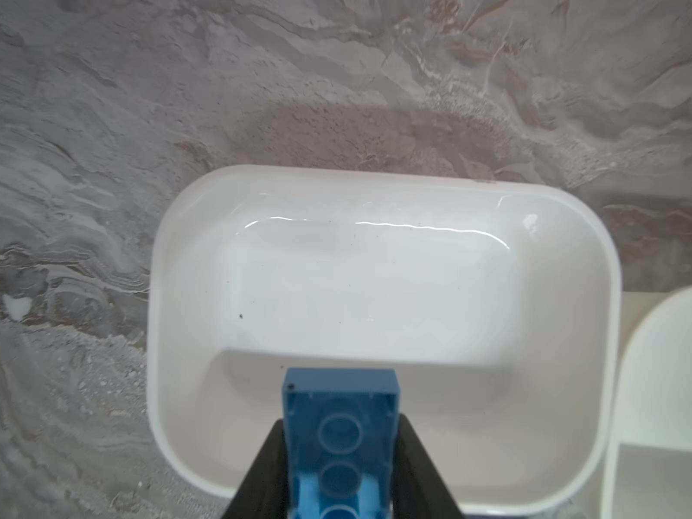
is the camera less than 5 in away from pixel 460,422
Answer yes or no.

No.

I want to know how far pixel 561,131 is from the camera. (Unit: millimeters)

The camera is 218 mm from pixel 561,131.

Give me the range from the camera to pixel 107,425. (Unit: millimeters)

It's roughly 208 mm from the lens.

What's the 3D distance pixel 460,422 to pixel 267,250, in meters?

It comes to 0.179 m.

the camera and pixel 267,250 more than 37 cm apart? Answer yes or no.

No.

